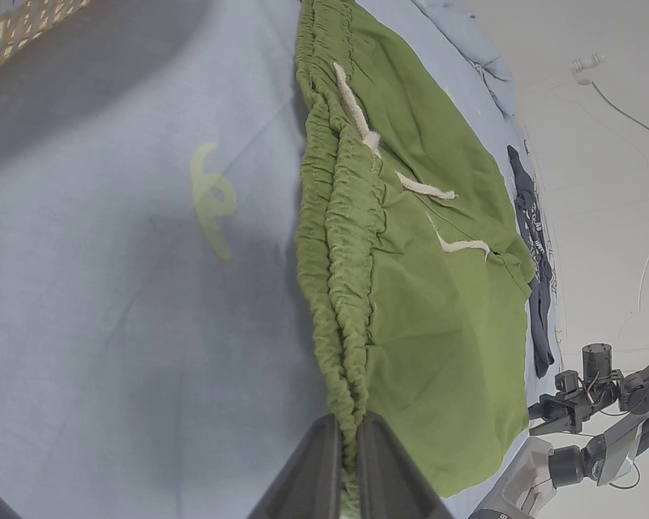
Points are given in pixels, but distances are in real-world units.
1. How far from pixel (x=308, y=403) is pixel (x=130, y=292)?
That's roughly 9.4 centimeters.
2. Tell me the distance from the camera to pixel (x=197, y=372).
9.4 centimeters from the camera.
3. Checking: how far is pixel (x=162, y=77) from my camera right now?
Close to 10.5 centimeters.
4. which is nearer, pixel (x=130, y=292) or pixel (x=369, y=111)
It's pixel (x=130, y=292).
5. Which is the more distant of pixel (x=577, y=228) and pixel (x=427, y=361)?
The more distant is pixel (x=577, y=228).
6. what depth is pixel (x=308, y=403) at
12.0 centimeters from the camera.
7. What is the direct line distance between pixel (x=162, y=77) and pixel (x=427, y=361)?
Best guess: 19.9 centimeters.
